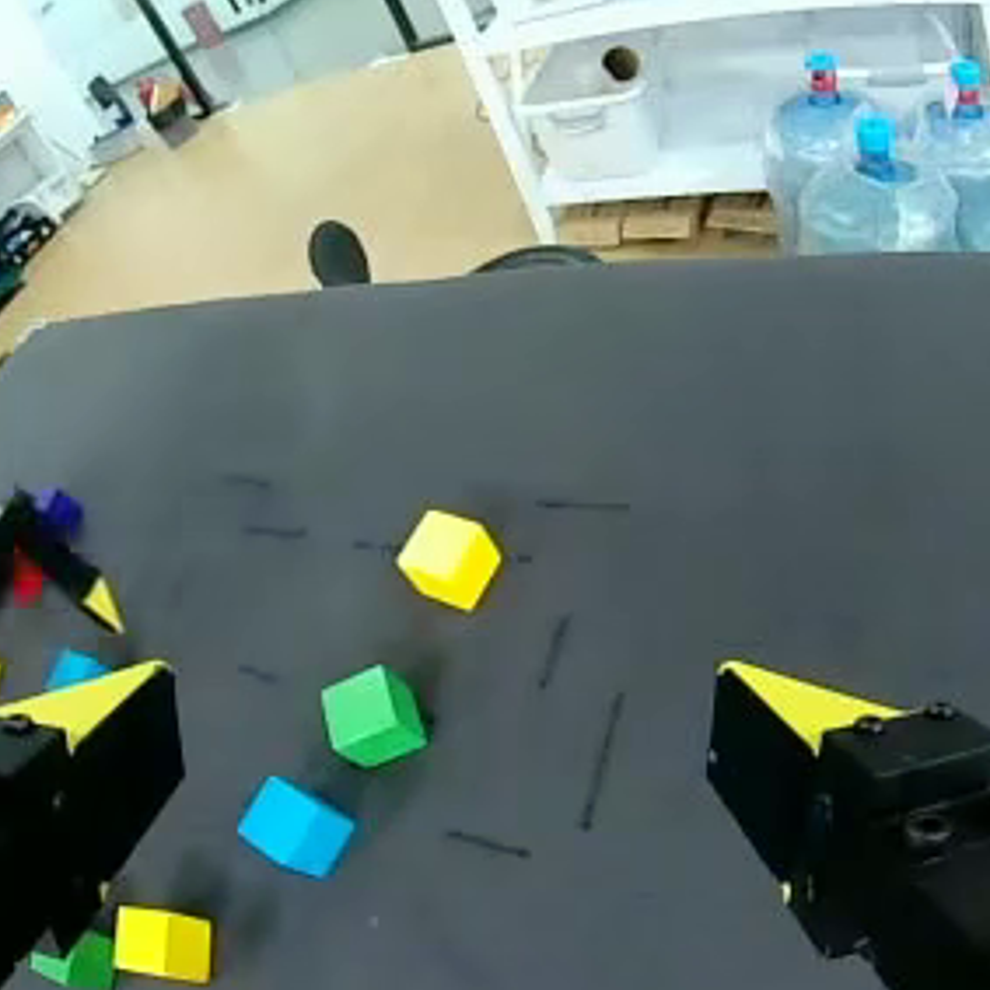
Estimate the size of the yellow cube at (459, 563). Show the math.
True size ≈ 4.1 cm
Endpoints: (411, 539), (493, 580)
Apparent size = √((493 − 411)² + (580 − 539)²) = 92 px
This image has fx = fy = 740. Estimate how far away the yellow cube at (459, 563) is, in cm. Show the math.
Distance = focal length × true size ÷ apparent size = 740 × 4.1 ÷ 92 = 33.0 cm
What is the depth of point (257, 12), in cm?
338.3
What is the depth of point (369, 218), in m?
2.350
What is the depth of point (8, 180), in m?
4.235
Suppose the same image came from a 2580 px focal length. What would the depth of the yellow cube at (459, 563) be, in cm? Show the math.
Distance = focal length × true size ÷ apparent size = 2580 × 4.1 ÷ 92 = 115.0 cm
